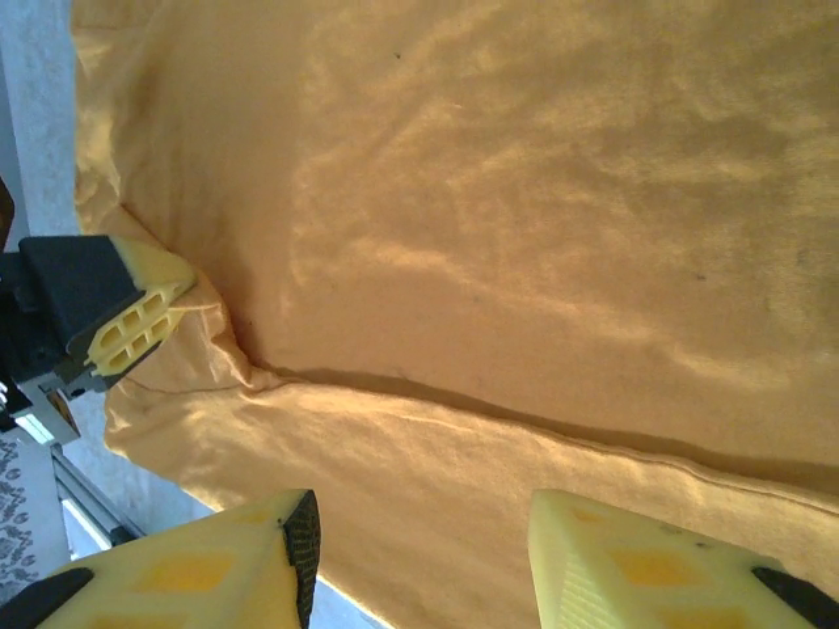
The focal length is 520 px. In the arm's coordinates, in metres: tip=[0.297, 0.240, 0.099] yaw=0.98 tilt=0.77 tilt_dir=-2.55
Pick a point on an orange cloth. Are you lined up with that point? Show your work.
Orange cloth: pixel (525, 195)
Going straight down, the gripper lands at: (613, 396)
Offset right in the picture ≈ -0.032 m
Offset up in the picture ≈ 0.062 m
Picture right, in the arm's axes = (cos(yaw), sin(yaw)) = (cos(0.98), sin(0.98)) = (0.557, 0.830)
Picture up, in the arm's axes = (-sin(yaw), cos(yaw)) = (-0.830, 0.557)
Move = offset right × picture right + offset up × picture up = -0.032 × (0.557, 0.830) + 0.062 × (-0.830, 0.557) = (-0.069, 0.008) m
New position = tip + move = (0.297, 0.240) + (-0.069, 0.008) = (0.228, 0.248) m
Length of the move = √((-0.069)² + 0.008²) = 0.069 m
Lined up (within 0.02 m)? 0.069 ≥ 0.02, so no
